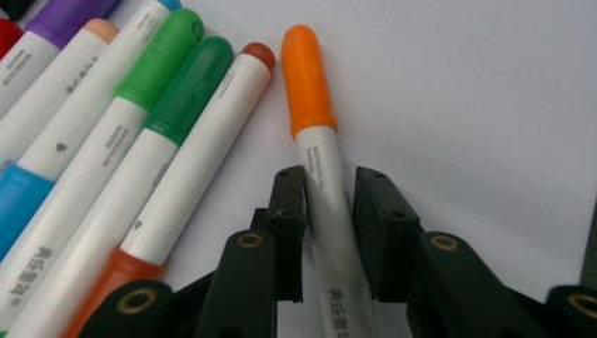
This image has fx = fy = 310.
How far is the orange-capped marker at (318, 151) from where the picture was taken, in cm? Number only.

9.1

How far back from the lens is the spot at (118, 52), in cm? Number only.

12.1

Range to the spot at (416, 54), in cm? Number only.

13.5

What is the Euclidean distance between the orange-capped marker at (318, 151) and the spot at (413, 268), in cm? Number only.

4.0

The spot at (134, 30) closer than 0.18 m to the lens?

Yes

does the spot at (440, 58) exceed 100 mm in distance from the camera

Yes

